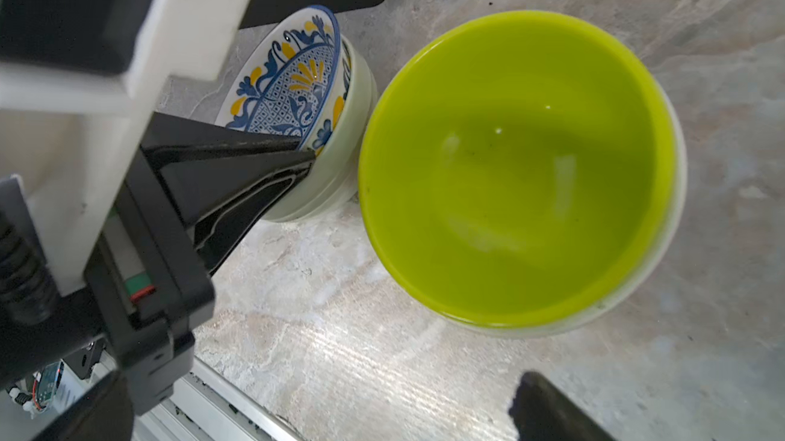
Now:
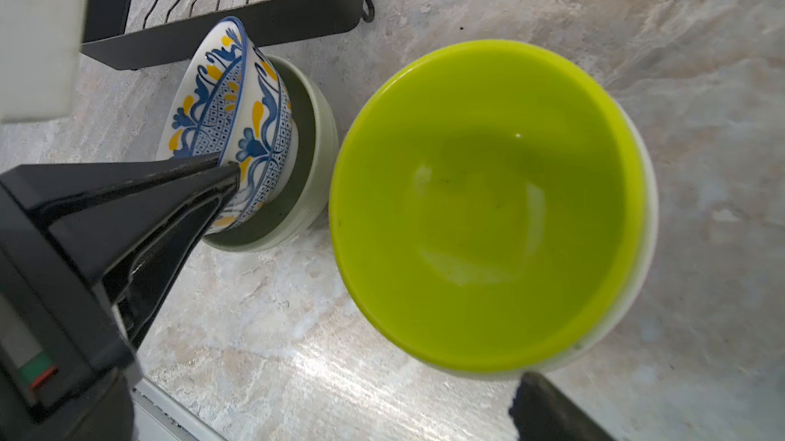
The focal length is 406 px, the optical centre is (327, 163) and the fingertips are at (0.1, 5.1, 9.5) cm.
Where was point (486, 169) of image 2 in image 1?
[513, 141]
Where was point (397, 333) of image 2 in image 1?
[424, 292]
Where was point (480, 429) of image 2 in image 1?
[496, 392]
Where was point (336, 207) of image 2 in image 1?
[364, 173]
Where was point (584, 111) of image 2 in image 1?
[620, 84]
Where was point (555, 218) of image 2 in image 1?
[582, 189]
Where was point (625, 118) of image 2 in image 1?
[660, 92]
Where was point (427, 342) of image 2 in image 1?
[452, 301]
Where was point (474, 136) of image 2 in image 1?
[503, 108]
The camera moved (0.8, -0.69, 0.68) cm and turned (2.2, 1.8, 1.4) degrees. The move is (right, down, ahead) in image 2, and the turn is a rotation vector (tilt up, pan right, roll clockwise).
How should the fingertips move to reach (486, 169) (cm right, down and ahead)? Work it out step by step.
In image 1: (513, 141)
Lens distortion: small, but non-square pixels can throw off triangulation
Estimated depth: about 19.1 cm
Right of the camera = (x - centre x) * depth / focal length = (486 - 327) * 19.1 / 406 = 7.5 cm
Down from the camera = (y - centre y) * depth / focal length = (169 - 163) * 19.1 / 406 = 0.3 cm
Offset = (right, down, depth) - fingertips = (7.5, 0.3, 19.1) - (0.1, 5.1, 9.5) = (7.4, -4.8, 9.6) cm
Between the fingers? no
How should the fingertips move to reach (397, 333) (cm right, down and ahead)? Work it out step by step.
In image 1: (424, 292)
Lens distortion: small, but non-square pixels can throw off triangulation
Estimated depth: about 15.9 cm
Right of the camera: about 2.8 cm
Down from the camera: about 6.2 cm
Offset = (right, down, depth) - fingertips = (2.8, 6.2, 15.9) - (0.1, 5.1, 9.5) = (2.7, 1.1, 6.4) cm
Between the fingers? no
